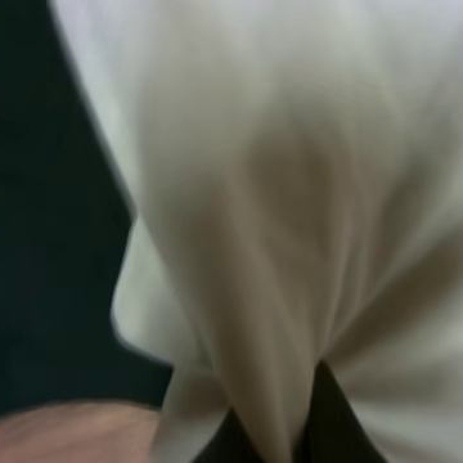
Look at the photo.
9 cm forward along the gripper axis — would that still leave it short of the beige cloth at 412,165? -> no
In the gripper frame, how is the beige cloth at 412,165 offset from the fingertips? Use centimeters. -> 3.8 cm right; 3.6 cm up; 5.4 cm forward
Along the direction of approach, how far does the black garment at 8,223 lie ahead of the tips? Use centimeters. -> 4.0 cm
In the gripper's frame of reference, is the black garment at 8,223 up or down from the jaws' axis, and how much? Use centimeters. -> 2.2 cm up
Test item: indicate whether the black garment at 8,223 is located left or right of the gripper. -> left
